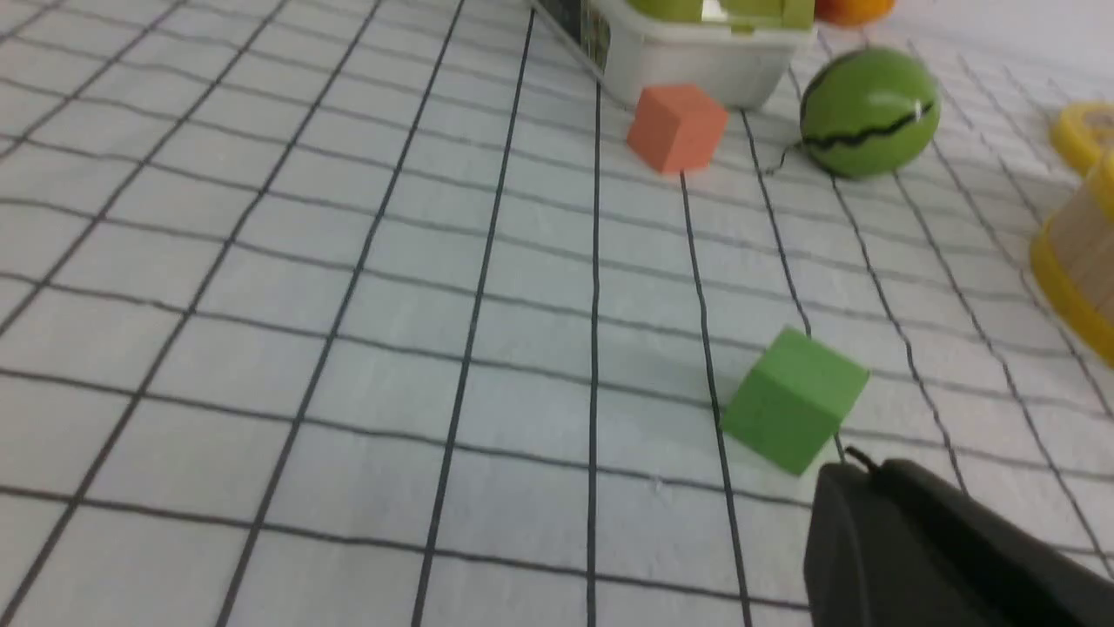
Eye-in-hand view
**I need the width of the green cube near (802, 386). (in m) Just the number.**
0.033

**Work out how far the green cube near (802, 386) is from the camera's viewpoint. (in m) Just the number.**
0.264

